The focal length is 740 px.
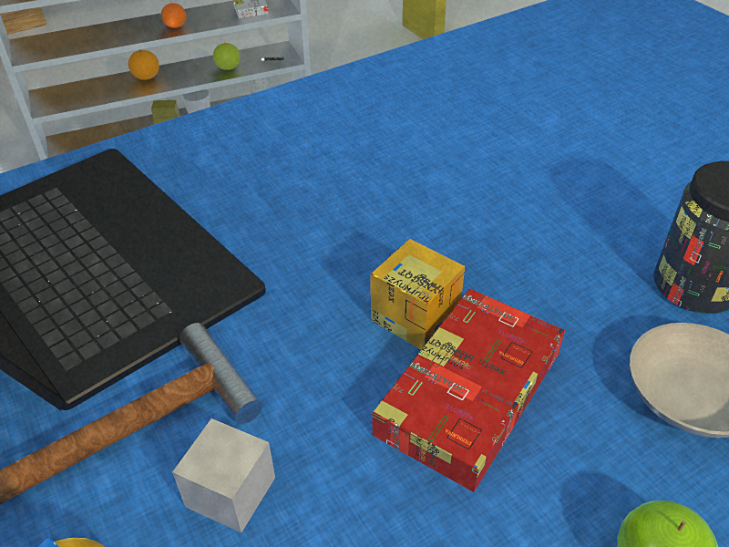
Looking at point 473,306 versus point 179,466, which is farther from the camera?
point 473,306

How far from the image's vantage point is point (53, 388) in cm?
64.8

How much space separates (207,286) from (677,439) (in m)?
0.46

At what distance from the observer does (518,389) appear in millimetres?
626

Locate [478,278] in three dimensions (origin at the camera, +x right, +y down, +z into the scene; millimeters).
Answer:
(119, 5, 771)

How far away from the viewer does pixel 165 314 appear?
2.371ft

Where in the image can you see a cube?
[225, 474]

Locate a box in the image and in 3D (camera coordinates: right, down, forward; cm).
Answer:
(467,387), at (8.8, 9.7, 62.8)

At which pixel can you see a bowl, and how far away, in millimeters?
[684, 376], 673 millimeters

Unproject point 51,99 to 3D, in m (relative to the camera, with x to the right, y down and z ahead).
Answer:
(-0.855, -0.474, 2.019)

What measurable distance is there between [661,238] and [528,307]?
19.1 centimetres

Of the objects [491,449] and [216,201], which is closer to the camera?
[491,449]

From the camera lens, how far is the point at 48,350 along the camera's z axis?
69.3cm

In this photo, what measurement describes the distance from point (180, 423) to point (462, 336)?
0.856 ft

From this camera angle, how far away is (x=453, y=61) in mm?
1095

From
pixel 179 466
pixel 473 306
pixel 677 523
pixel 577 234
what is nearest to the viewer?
pixel 677 523

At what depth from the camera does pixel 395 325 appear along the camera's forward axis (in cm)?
70.7

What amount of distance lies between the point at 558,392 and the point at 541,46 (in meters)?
0.65

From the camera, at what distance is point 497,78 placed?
1059 mm

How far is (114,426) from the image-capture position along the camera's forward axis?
61.9 centimetres
